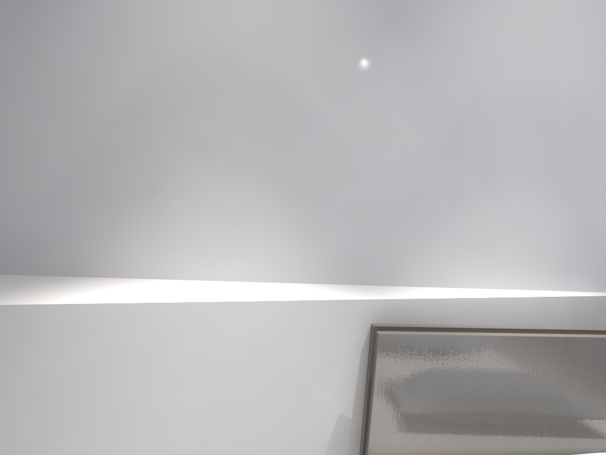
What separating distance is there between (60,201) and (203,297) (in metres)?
0.52

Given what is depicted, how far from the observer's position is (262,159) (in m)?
1.61

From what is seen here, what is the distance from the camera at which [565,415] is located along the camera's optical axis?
1.67 meters

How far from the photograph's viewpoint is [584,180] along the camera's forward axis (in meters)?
1.77

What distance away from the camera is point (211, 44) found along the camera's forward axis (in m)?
1.52

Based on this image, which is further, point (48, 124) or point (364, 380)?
point (364, 380)

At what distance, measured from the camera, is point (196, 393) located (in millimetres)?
1521

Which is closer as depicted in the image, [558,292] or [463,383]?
[463,383]

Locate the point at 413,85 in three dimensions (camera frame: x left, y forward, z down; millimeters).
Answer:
(-343, 1623, -438)

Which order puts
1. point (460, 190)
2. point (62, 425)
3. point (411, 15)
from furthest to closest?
point (460, 190)
point (411, 15)
point (62, 425)

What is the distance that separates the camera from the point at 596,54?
1.68m

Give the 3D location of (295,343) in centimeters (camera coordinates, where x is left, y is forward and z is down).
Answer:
(2, 157, 35)

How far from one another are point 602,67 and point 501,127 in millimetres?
381

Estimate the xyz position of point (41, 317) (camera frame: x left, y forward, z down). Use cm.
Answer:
(68, 137, 24)

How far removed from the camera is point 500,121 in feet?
5.53

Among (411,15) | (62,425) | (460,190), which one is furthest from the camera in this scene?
(460,190)

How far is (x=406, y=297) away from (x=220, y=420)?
675 millimetres

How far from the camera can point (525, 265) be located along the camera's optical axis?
70.9 inches

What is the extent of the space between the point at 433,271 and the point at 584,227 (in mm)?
553

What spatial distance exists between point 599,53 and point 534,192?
1.58 feet

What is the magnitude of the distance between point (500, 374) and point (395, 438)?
38 centimetres

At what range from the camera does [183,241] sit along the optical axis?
1.63 metres
